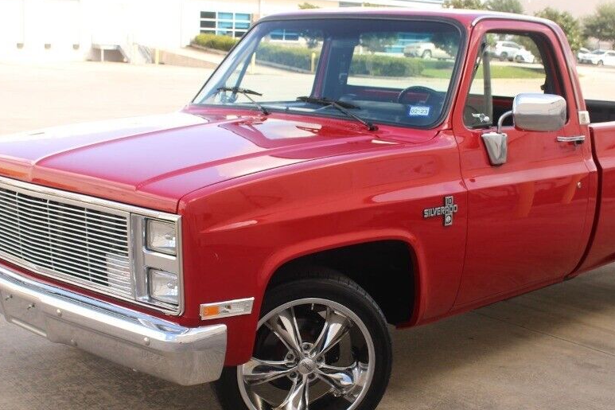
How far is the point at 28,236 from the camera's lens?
4273 millimetres

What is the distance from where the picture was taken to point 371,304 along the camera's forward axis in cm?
414

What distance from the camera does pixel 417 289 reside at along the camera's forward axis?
4.44m

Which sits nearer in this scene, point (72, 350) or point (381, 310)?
point (381, 310)

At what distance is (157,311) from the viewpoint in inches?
147

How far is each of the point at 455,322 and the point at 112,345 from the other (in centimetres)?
291

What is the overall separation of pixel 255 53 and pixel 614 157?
2.14 meters

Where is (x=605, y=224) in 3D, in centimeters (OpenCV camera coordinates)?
(173, 11, 556)

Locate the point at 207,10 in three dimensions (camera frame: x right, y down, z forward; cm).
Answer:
(-594, -1151, 5842)

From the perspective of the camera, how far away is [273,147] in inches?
167

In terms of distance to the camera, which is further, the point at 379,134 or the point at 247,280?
the point at 379,134

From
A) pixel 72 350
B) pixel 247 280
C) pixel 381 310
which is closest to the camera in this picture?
pixel 247 280

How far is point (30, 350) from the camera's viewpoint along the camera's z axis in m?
5.29

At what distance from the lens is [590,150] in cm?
541

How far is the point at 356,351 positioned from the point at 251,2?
58.1 m

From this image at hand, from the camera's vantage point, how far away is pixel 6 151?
4460 mm

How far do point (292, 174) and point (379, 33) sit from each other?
60.9 inches

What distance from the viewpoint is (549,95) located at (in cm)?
471

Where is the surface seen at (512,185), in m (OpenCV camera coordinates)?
(1.03, -0.10, 4.83)

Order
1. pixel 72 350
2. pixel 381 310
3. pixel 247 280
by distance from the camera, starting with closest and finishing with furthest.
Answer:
1. pixel 247 280
2. pixel 381 310
3. pixel 72 350

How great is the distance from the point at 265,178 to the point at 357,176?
499 millimetres

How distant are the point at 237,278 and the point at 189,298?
0.20 metres
